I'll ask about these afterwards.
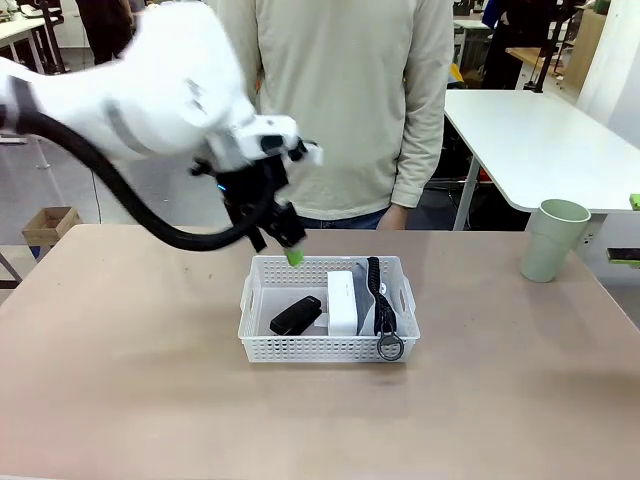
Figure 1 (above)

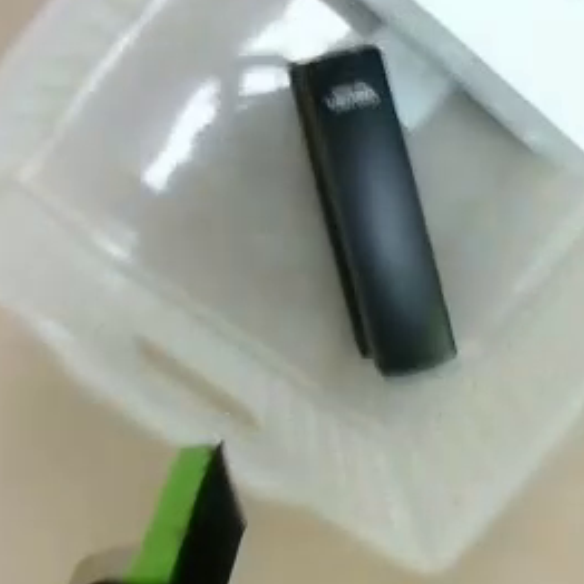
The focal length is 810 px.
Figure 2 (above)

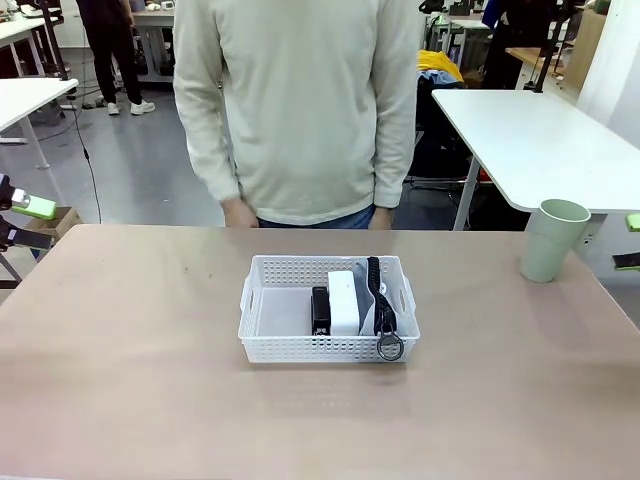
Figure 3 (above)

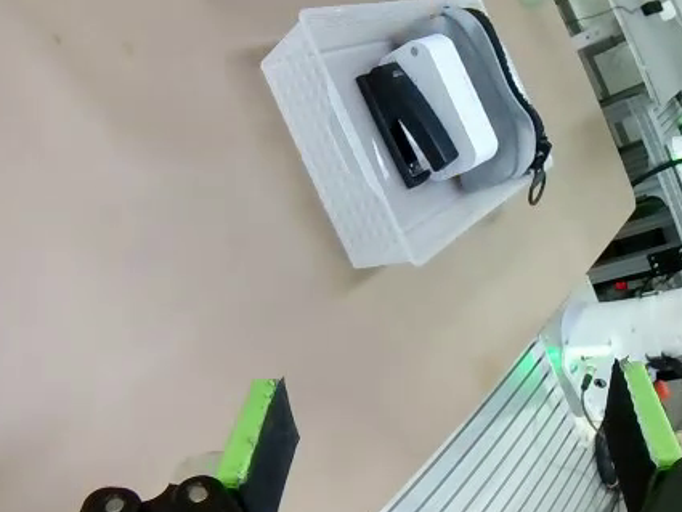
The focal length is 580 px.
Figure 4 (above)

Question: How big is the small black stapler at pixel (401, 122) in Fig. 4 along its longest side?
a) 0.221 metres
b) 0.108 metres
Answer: b

